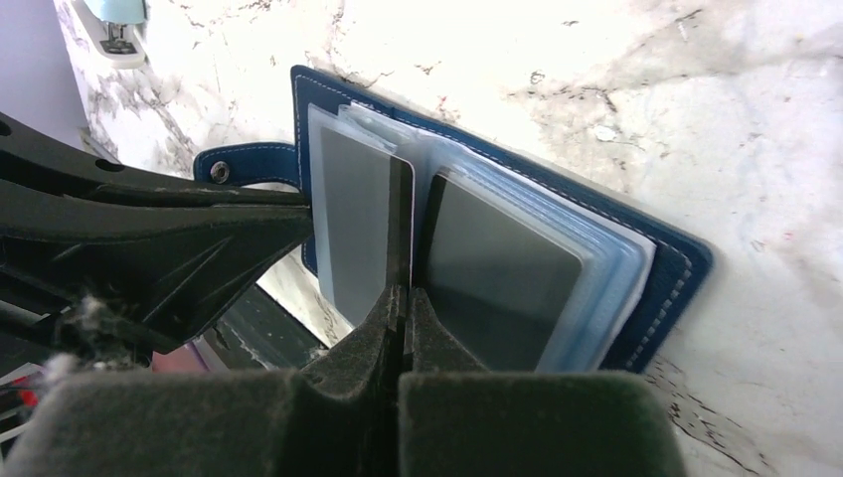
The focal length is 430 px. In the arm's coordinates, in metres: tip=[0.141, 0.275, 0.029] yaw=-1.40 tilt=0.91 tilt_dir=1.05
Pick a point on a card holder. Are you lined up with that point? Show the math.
Card holder: pixel (267, 161)
Going straight down, the gripper lands at: (443, 279)
Gap right in the image ~ -0.100 m
Gap up in the image ~ 0.036 m
Image right, in the arm's axes = (cos(yaw), sin(yaw)) = (cos(-1.40), sin(-1.40)) = (0.170, -0.985)
Image up, in the arm's axes = (-sin(yaw), cos(yaw)) = (0.985, 0.170)
Move = gap right * image right + gap up * image up = -0.100 * (0.170, -0.985) + 0.036 * (0.985, 0.170) = (0.018, 0.105) m
Target = tip + move = (0.141, 0.275) + (0.018, 0.105) = (0.159, 0.380) m
Length of the move = sqrt(0.018**2 + 0.105**2) = 0.107 m
Lined up (within 0.02 m)? 0.107 >= 0.02, so no
